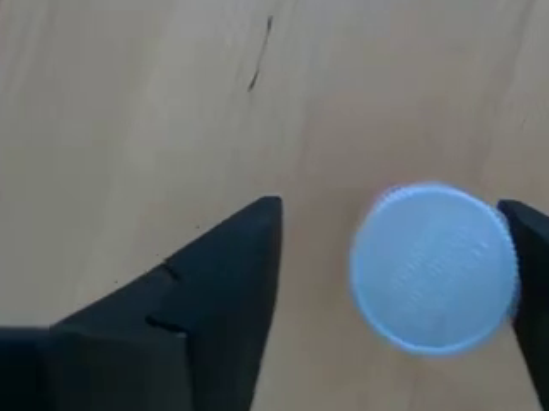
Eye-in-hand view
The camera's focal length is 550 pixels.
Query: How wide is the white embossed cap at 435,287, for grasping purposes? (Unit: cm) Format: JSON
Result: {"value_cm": 2.6}
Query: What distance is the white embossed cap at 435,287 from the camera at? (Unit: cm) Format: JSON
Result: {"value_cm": 8.7}
